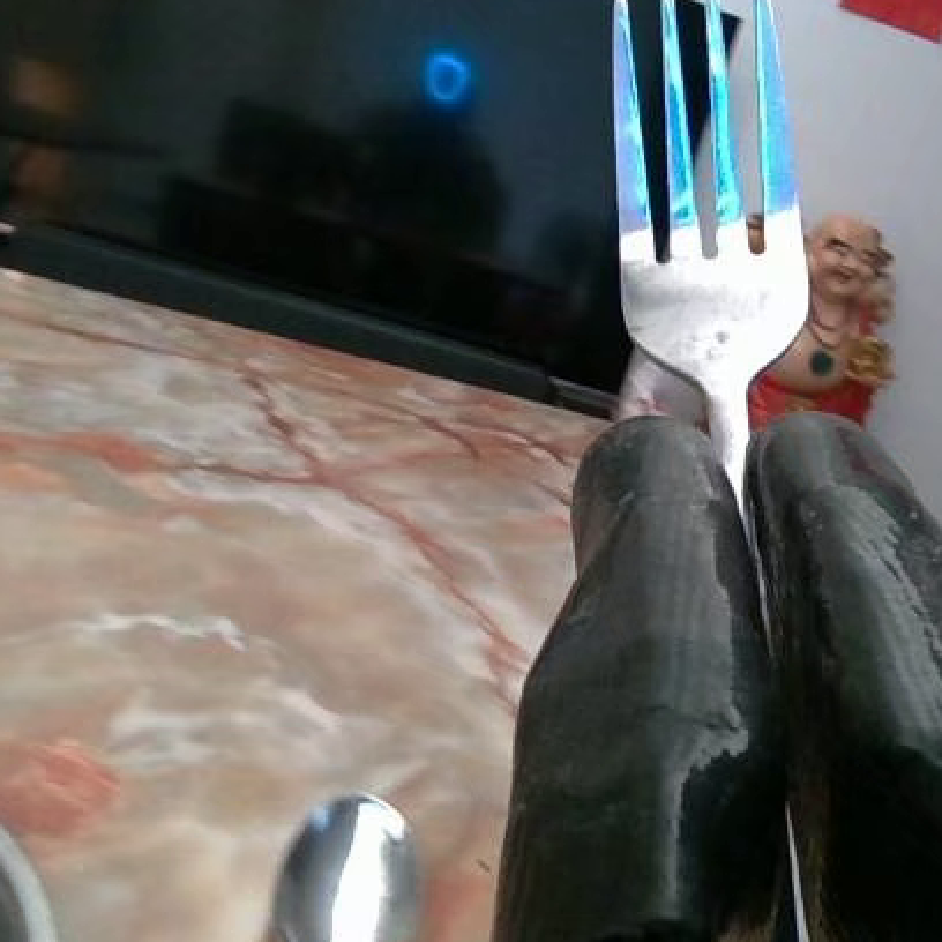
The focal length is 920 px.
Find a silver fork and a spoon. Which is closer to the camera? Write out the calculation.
Silver fork: at (716, 317), depth ≈ 11.7 cm
Spoon: at (347, 913), depth ≈ 25.5 cm
Compare the depths: 11.7 < 25.5
Closer to the camera: silver fork
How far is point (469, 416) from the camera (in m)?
0.817
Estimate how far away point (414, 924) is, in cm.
26.6
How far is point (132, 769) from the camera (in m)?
0.305
